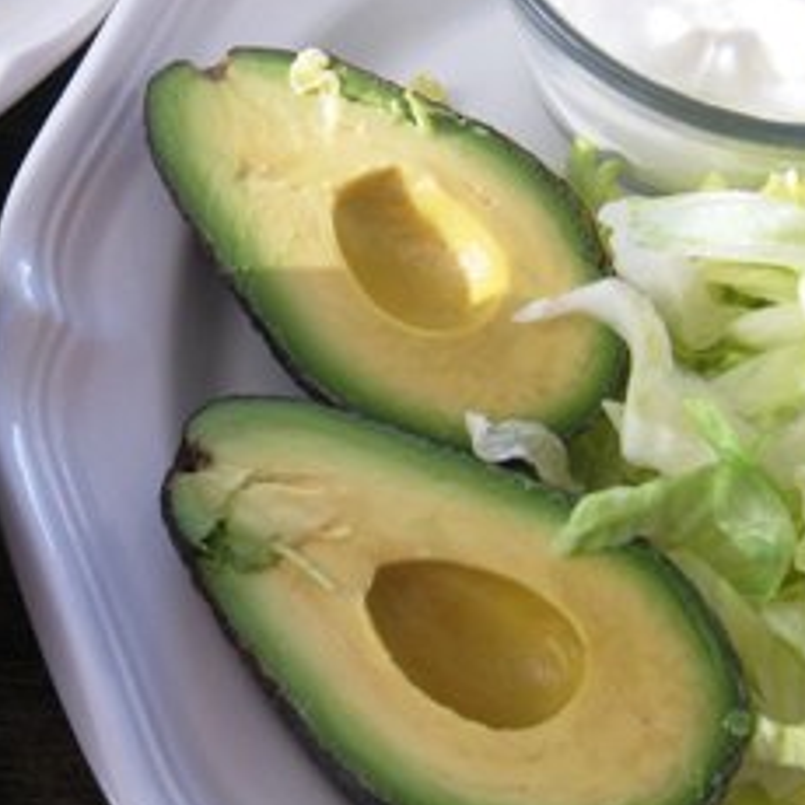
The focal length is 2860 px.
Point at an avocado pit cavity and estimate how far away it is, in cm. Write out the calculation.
Location: (477, 642)
Edges: (372, 586), (575, 691)
Size in pixels = √((575 − 372)² + (691 − 586)²) = 229 px
Physical size ≈ 3.6 cm
Distance = focal length × physical size ÷ size in pixels = 2860 × 3.6 ÷ 229 = 45.0 cm
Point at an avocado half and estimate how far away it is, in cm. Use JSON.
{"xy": [460, 638], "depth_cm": 45.8}
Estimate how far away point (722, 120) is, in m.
0.497
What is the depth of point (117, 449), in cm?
48.0
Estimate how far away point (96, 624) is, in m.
0.452
